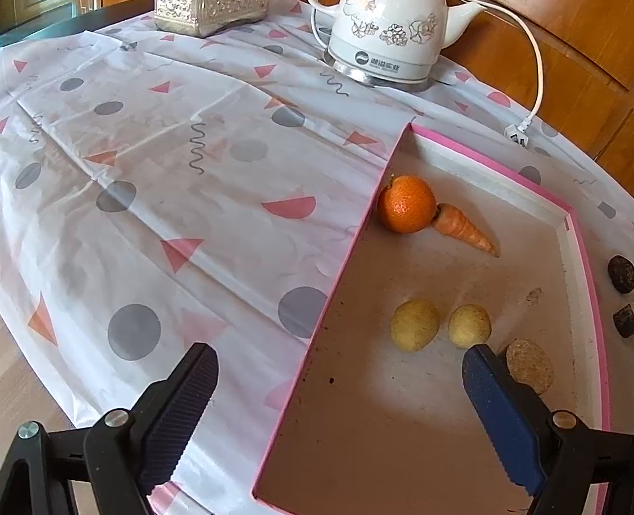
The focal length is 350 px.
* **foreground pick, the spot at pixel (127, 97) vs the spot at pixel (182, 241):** spot at pixel (182, 241)
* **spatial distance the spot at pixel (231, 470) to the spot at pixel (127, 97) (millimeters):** 342
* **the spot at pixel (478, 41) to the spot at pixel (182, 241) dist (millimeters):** 505
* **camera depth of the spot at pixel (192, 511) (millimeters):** 129
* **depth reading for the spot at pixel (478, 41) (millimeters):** 412
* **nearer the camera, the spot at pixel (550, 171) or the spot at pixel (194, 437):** spot at pixel (194, 437)
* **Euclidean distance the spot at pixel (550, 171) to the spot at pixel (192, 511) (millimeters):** 439
